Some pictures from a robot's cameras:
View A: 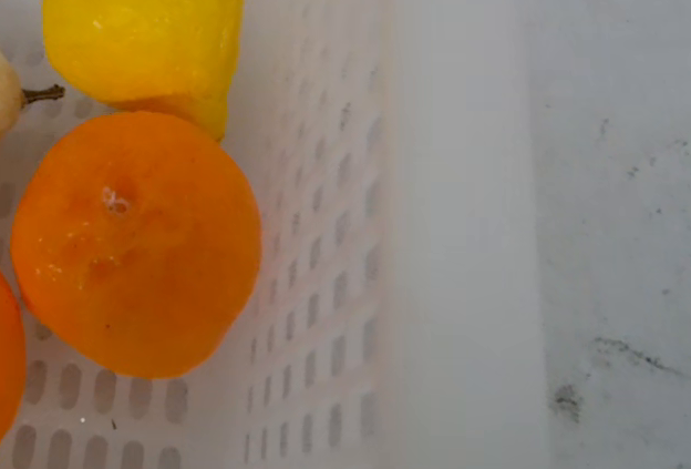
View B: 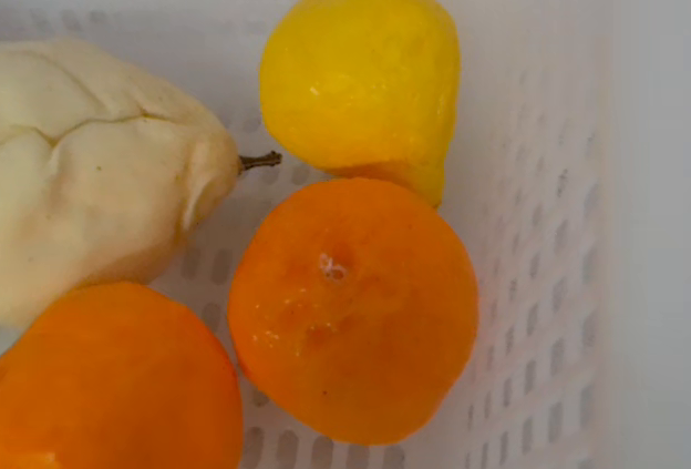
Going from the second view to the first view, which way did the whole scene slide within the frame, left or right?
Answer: Left
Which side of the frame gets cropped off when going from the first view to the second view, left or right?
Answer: Right
